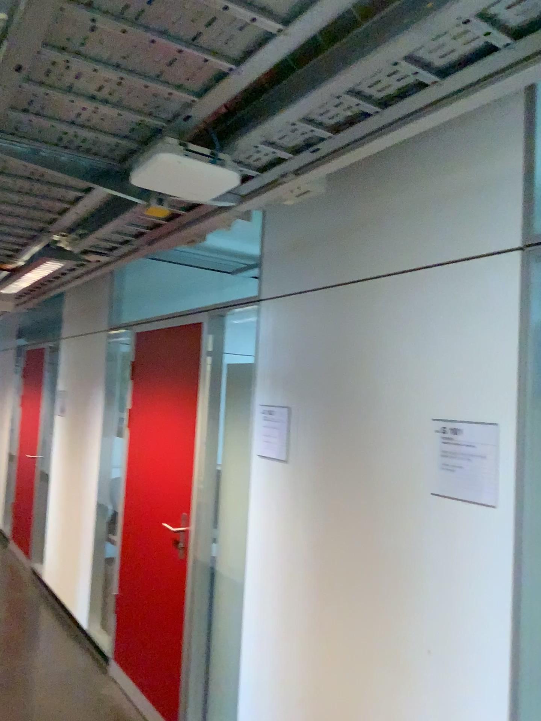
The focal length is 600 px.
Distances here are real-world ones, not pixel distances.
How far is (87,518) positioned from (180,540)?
1657mm

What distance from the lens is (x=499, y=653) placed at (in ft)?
4.82

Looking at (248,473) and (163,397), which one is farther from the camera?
(163,397)

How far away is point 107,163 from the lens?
5.04ft

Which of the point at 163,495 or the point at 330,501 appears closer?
the point at 330,501

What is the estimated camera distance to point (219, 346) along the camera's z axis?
9.67 feet

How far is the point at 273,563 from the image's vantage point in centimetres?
232

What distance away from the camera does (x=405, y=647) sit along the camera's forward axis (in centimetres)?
172

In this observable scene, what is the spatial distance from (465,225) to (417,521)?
0.85 metres

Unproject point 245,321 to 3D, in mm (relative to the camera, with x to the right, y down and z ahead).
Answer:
(-116, -151, 2867)

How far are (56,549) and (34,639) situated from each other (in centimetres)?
90

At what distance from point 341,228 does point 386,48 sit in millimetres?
1125

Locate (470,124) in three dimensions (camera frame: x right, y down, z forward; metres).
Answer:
(0.56, -0.64, 1.66)

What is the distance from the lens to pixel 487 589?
1.51m

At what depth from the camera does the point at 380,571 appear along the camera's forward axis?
183cm

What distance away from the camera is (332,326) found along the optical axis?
2.13m

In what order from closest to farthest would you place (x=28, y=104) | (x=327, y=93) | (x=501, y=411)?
(x=327, y=93) → (x=28, y=104) → (x=501, y=411)

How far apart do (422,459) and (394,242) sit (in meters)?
0.68

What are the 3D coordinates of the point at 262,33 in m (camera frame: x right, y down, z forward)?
(-0.01, -0.53, 0.99)

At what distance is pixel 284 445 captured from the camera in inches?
91.3

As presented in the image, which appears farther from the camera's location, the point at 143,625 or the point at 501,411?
the point at 143,625

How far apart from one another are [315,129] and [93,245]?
142cm

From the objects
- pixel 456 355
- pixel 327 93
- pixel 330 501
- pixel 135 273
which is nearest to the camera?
pixel 327 93
